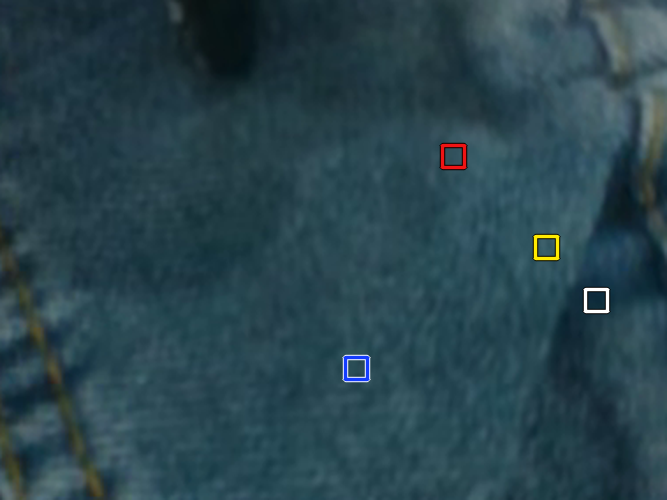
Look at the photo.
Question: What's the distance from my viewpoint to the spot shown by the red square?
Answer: around 0.119 m

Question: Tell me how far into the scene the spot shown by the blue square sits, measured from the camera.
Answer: around 0.114 m

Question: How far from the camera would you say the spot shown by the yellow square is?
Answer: around 0.116 m

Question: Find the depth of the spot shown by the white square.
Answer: around 0.115 m

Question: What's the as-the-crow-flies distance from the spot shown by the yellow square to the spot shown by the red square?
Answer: around 0.014 m

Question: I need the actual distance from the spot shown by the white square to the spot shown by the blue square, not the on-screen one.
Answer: around 0.027 m

